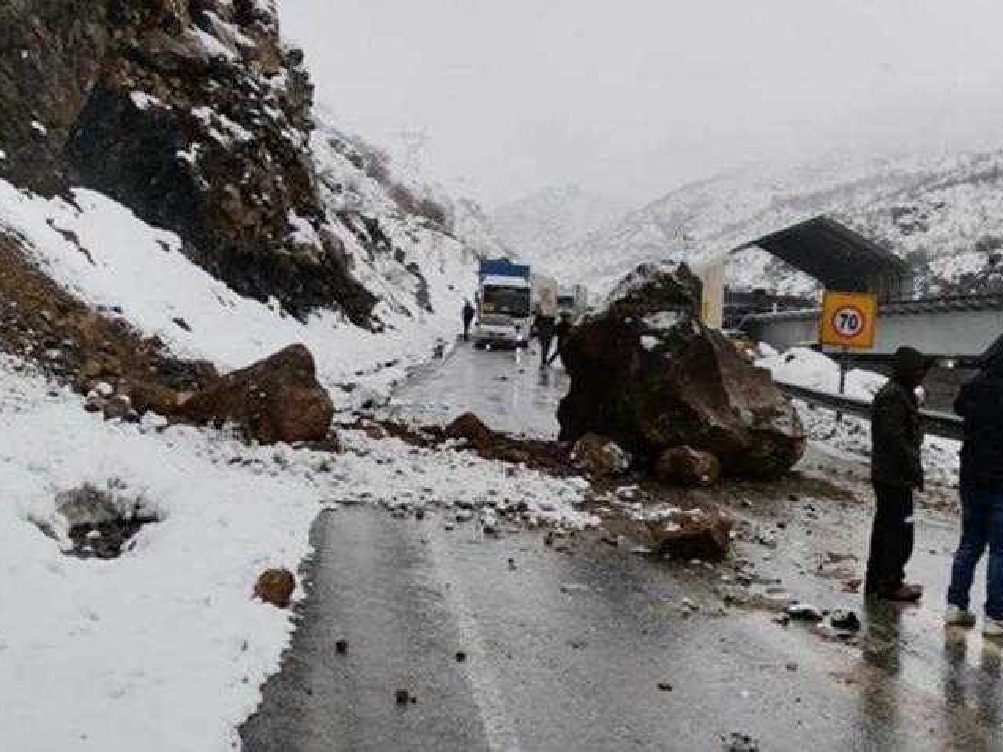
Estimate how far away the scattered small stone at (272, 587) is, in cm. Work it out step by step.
Edge pixels: (253, 587), (296, 587)
Actual size ≈ 25.7 cm
Apparent size = 296 - 253 = 43 px
Focal length ≈ 1070 px
Depth = focal length * actual size / apparent size = 1070 * 25.7 / 43 = 639.5 cm
